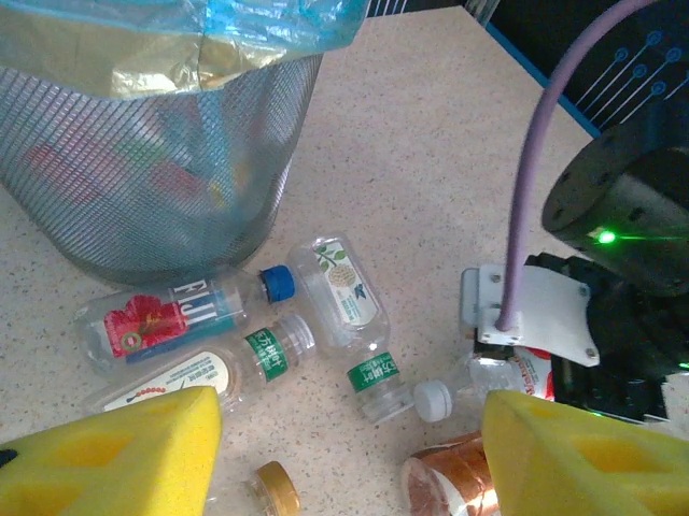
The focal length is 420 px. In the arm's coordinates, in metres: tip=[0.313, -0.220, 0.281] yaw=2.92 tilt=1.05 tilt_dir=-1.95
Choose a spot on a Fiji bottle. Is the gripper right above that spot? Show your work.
Fiji bottle: pixel (125, 328)
Spot straight below the gripper: (261, 479)
Gap right in the picture ≈ -0.107 m
Gap up in the picture ≈ 0.092 m
Picture right, in the arm's axes = (cos(yaw), sin(yaw)) = (cos(2.92), sin(2.92)) = (-0.976, 0.220)
Picture up, in the arm's axes = (-sin(yaw), cos(yaw)) = (-0.220, -0.976)
Move = gap right * picture right + gap up * picture up = -0.107 * (-0.976, 0.220) + 0.092 * (-0.220, -0.976) = (0.084, -0.113) m
Target = tip + move = (0.313, -0.220) + (0.084, -0.113) = (0.397, -0.333) m
Distance to move = sqrt(0.084^2 + (-0.113)^2) = 0.141 m
Lined up (within 0.02 m)? 0.141 >= 0.02, so no
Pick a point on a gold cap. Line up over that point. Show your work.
Gold cap: pixel (278, 484)
Spot straight below the gripper: (261, 479)
Gap right in the picture ≈ 0.012 m
Gap up in the picture ≈ -0.002 m
Picture right, in the arm's axes = (cos(yaw), sin(yaw)) = (cos(2.92), sin(2.92)) = (-0.976, 0.220)
Picture up, in the arm's axes = (-sin(yaw), cos(yaw)) = (-0.220, -0.976)
Move = gap right * picture right + gap up * picture up = 0.012 * (-0.976, 0.220) + (-0.002) * (-0.220, -0.976) = (-0.011, 0.005) m
Target = tip + move = (0.313, -0.220) + (-0.011, 0.005) = (0.302, -0.215) m
Distance to move = sqrt((-0.011)^2 + 0.005^2) = 0.012 m
Already lined up (within 0.02 m)? 0.012 < 0.02, so yes
